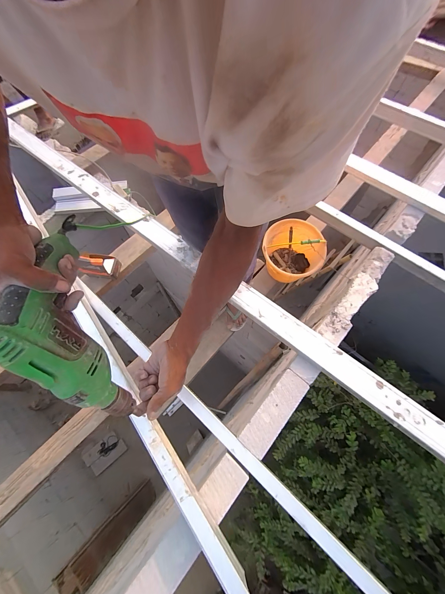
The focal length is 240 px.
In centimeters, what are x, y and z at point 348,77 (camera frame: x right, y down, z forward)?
(6.9, -12.0, 12.9)

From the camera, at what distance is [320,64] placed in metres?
0.129

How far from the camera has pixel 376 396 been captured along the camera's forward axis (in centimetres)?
61.2

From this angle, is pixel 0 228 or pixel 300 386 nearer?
pixel 0 228

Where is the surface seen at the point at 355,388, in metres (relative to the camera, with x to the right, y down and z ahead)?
(0.350, 0.241, 0.622)

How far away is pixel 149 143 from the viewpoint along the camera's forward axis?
27.6cm

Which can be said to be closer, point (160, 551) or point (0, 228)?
point (0, 228)

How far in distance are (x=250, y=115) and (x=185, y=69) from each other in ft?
0.184

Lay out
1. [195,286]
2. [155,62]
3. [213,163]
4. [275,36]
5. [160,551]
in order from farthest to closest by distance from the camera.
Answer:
[160,551]
[195,286]
[213,163]
[155,62]
[275,36]

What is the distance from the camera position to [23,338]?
0.857ft

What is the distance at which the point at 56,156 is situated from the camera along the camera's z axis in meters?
0.980

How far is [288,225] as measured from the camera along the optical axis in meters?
1.184

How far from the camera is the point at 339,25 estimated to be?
11.6 centimetres

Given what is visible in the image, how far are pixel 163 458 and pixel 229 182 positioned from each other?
550 mm

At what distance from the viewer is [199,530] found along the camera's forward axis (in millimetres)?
458

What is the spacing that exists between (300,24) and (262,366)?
1.561 metres

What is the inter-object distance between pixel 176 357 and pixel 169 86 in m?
0.370

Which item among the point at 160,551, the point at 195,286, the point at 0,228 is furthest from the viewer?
the point at 160,551

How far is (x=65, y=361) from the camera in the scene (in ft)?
0.967

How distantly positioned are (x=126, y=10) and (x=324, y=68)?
123mm

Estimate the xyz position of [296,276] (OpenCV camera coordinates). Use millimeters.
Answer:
(352, -99, 1118)

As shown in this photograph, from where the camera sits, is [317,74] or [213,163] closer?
[317,74]

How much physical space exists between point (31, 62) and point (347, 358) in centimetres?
77.8
